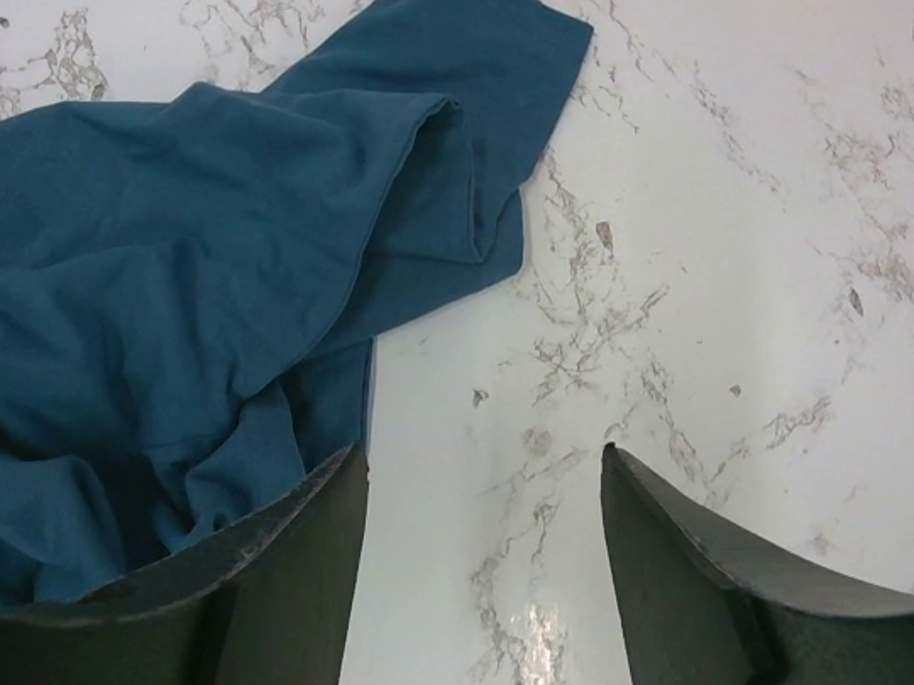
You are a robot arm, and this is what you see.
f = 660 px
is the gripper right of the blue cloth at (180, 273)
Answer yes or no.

yes

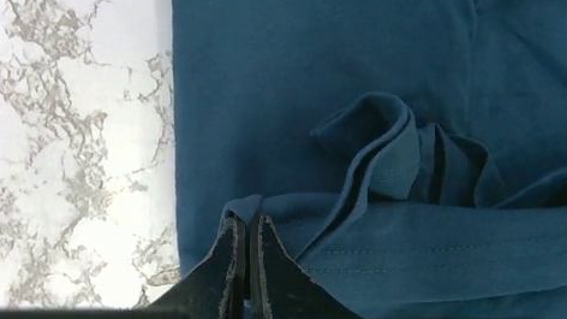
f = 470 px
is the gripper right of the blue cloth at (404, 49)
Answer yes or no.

no

